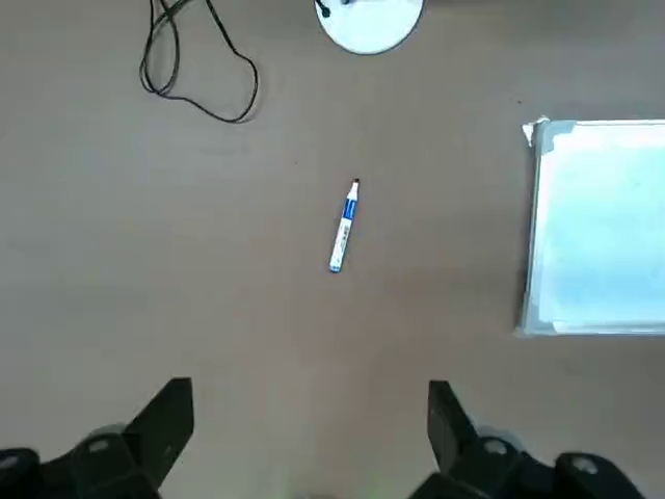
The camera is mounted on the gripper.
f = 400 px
**How much more distant from the viewpoint is the surface at (444, 369) than the surface at (46, 479)? Answer in inches. Format: JSON**
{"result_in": 20.1}

**What's the depth to the surface at (248, 367)? Answer in inches. Format: JSON**
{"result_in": 24.4}

**camera to the surface at (218, 473) distance pls
Answer in inches. Format: JSON**
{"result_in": 25.8}

**How far would I have to move to get from the surface at (46, 479) to the surface at (100, 166) in a straight line? Answer in inches. Format: JSON**
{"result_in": 22.8}

**From the camera, how far is the surface at (519, 258)? Answer in inches. Format: JSON**
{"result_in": 22.5}

